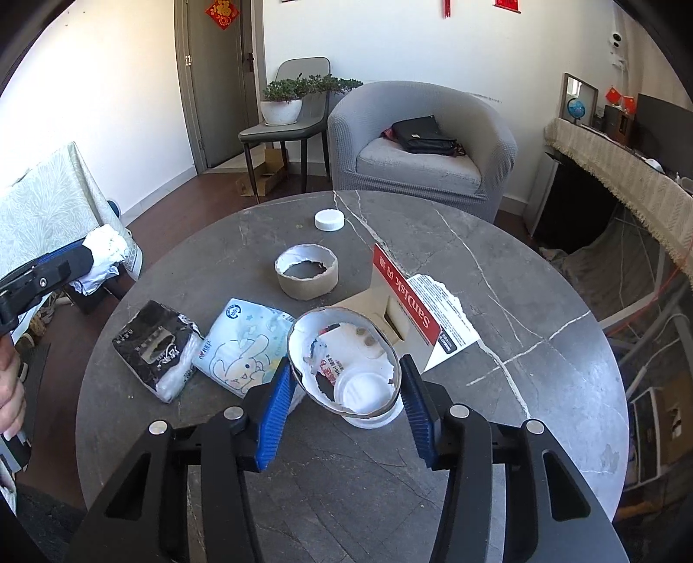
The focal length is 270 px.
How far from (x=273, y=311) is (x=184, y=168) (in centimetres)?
235.6

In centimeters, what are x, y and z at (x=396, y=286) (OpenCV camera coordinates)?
(3.0, -0.4, 15.7)

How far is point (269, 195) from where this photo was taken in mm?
1475

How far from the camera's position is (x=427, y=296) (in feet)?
0.630

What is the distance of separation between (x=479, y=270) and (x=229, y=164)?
238.9cm

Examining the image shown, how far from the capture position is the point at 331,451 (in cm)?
12.6

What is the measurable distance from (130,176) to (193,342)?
2073mm

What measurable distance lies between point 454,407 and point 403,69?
1.576 m

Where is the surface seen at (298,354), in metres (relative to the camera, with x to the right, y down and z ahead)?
(-0.021, 0.028, 0.115)

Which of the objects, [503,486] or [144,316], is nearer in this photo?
[503,486]

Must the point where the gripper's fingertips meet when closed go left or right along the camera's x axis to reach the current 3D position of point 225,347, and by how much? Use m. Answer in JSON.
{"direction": "left", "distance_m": 0.075}

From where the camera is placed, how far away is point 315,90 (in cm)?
105.1

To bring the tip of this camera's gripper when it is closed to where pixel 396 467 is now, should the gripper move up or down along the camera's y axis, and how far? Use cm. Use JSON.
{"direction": "down", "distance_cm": 5.7}

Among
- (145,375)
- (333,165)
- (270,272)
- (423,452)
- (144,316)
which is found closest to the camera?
(423,452)

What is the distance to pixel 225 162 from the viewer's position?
2084 mm

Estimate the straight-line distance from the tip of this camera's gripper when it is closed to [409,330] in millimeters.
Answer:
46

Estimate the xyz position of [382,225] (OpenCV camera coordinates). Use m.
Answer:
(0.039, -0.071, 0.276)

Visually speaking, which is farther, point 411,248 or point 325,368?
point 411,248

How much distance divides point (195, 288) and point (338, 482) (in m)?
0.195

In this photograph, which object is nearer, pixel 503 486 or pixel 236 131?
pixel 503 486

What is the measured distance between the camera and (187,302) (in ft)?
0.661

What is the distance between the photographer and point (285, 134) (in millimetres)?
1058

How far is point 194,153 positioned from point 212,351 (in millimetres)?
2425

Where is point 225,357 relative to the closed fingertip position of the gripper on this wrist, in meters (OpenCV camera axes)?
(-0.074, 0.003, 0.017)

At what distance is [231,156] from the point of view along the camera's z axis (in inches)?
85.73

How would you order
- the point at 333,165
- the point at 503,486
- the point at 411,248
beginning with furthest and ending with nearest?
1. the point at 333,165
2. the point at 411,248
3. the point at 503,486

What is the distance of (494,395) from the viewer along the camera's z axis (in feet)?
0.470
